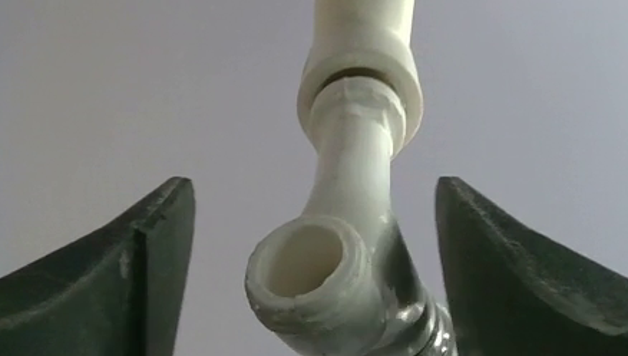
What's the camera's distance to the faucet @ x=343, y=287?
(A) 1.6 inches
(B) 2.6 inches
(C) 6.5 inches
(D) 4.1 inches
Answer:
D
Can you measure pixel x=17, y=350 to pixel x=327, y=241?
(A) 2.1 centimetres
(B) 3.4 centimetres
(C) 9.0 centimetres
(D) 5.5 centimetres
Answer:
D
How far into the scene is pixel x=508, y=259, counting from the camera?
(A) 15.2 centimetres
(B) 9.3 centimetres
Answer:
B
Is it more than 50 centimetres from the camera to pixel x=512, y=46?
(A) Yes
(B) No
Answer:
A
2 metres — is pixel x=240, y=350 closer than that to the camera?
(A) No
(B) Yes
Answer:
B
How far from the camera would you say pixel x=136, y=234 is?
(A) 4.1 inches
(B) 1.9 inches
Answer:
A
